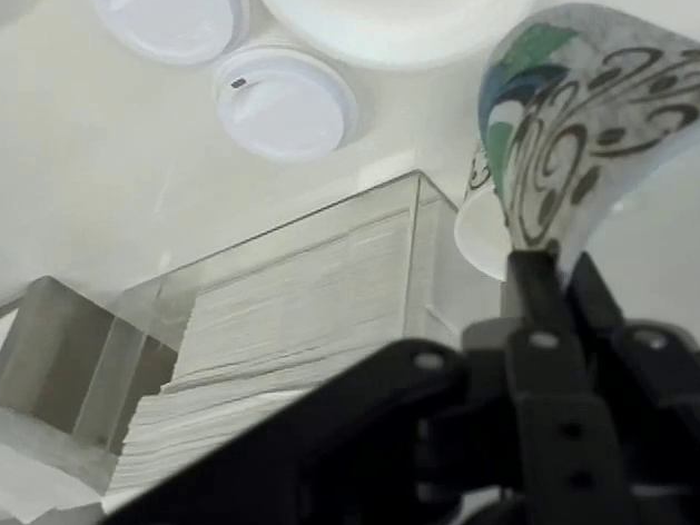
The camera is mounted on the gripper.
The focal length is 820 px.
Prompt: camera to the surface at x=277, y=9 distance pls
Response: 16.9 inches

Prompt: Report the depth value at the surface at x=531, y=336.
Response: 5.1 inches

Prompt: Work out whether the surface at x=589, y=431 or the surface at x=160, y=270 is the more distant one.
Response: the surface at x=160, y=270

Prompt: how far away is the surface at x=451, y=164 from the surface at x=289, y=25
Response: 5.9 inches

